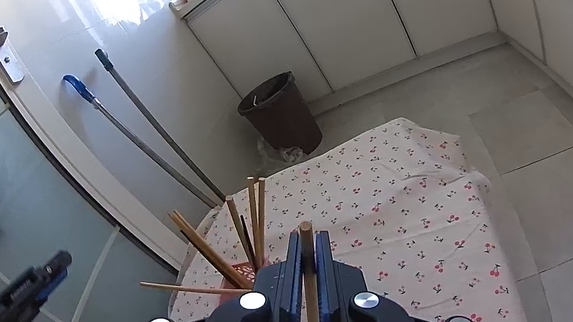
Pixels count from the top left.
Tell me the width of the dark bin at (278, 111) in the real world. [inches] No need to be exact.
Roughly 8 inches.
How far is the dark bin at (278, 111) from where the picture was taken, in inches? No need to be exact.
About 43 inches.
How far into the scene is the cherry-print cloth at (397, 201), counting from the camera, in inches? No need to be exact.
Its depth is about 18 inches.
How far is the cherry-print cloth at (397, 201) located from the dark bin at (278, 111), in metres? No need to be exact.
Close to 0.73 metres.
